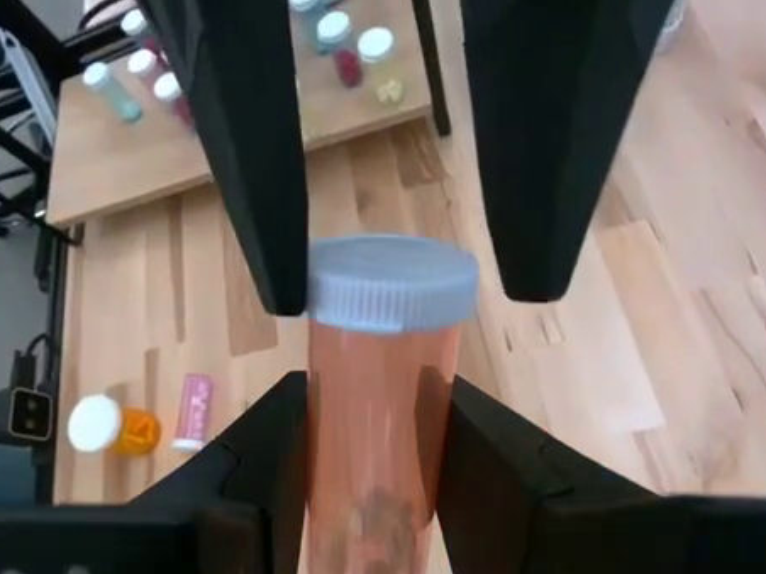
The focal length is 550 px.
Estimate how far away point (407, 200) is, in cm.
47.7
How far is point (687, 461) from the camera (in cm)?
34.4
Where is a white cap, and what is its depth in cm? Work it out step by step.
Position in the image: (392, 283)
Endpoints: (309, 285), (477, 285)
Apparent span = 477 - 309 = 168 px
Actual span ~ 2.5 cm
Depth = focal length * actual span / apparent span = 550 * 2.5 / 168 = 8.2 cm
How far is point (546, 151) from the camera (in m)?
0.08
